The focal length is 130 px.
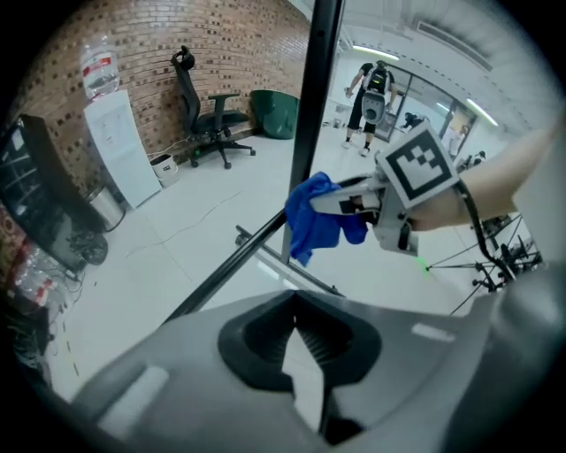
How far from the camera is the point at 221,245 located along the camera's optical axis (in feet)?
2.105

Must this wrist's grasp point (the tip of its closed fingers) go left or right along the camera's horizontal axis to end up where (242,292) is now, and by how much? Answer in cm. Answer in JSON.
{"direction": "left", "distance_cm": 19.9}

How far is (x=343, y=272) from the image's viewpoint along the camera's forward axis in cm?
64.8

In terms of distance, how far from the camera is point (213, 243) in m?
0.640

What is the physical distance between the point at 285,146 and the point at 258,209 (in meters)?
1.266

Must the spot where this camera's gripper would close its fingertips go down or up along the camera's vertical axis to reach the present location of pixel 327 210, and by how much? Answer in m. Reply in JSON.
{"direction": "up", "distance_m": 0.078}

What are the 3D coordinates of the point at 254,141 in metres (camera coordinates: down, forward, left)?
(-1.215, 1.649, 0.468)

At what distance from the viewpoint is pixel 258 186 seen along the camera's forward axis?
0.996m

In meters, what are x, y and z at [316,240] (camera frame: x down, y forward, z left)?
(0.019, 0.204, -0.044)

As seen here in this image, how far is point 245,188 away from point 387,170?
3.227 ft

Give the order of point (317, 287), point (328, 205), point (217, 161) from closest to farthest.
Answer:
point (328, 205) → point (317, 287) → point (217, 161)

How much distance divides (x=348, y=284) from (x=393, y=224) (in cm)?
58.7

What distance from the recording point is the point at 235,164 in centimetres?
117.1

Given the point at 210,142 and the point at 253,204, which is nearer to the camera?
the point at 253,204

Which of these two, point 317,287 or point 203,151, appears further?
point 203,151

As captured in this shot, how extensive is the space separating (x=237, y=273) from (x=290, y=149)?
159.9 centimetres

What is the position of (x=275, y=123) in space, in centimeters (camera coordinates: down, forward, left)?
(-142.5, 154.7, 16.8)

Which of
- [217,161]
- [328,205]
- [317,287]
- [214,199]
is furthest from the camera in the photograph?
[217,161]

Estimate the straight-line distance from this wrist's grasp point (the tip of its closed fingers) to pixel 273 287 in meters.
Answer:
0.498

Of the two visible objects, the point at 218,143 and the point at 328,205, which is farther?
the point at 218,143

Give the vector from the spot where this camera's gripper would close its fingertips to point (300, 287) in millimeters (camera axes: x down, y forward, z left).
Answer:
(213, 464, -48)

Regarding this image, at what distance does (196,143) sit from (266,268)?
1.518m

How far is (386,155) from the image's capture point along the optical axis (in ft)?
0.309

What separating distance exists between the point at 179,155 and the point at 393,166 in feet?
5.526

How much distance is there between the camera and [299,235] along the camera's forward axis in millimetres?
205

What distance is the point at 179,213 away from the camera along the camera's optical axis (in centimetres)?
72.0

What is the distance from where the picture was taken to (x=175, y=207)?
29.21 inches
